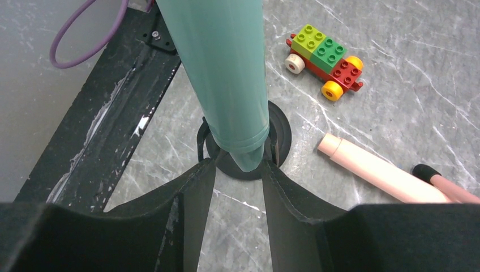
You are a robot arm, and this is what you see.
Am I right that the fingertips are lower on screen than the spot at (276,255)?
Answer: no
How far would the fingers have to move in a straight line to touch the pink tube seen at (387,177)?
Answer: 23 centimeters
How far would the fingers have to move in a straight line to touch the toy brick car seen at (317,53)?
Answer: 23 centimeters
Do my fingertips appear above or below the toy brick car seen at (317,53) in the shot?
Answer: below
